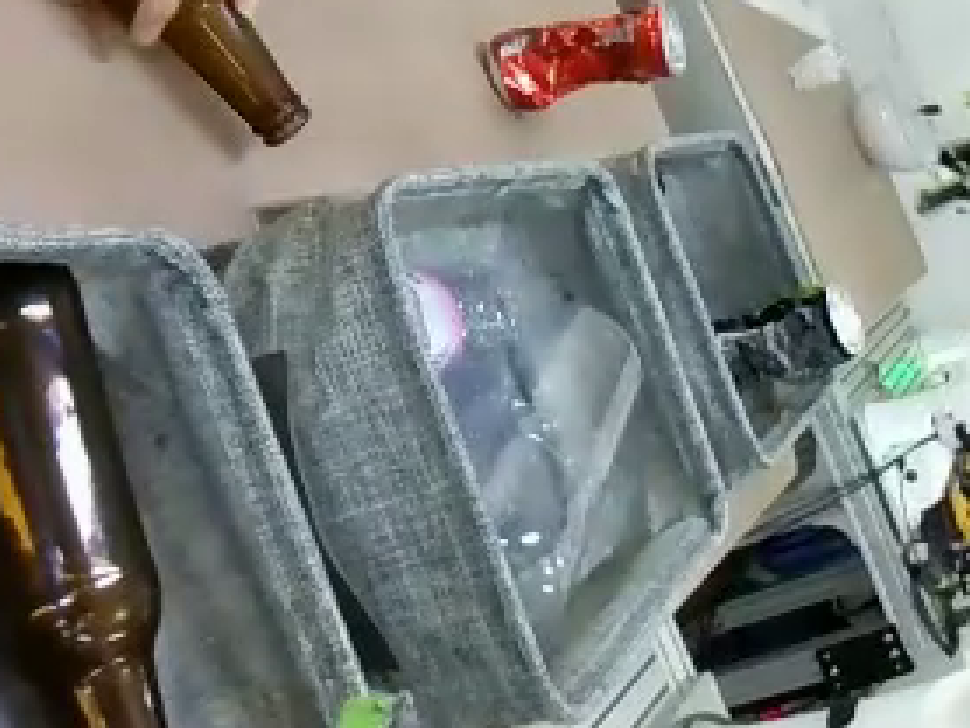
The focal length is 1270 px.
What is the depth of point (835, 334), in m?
0.907
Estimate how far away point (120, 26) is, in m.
0.515
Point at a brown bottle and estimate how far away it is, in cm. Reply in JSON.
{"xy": [1, 344], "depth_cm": 34.8}
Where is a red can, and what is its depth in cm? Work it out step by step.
Position in the image: (555, 61)
Opposite edges: (493, 76), (681, 39)
Size in pixels = sqrt((681 - 493)**2 + (76 - 39)**2) = 192 px
Physical size ~ 12.6 cm
Depth = focal length * physical size / size in pixels = 1270 * 12.6 / 192 = 83.3 cm
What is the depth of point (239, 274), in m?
0.481
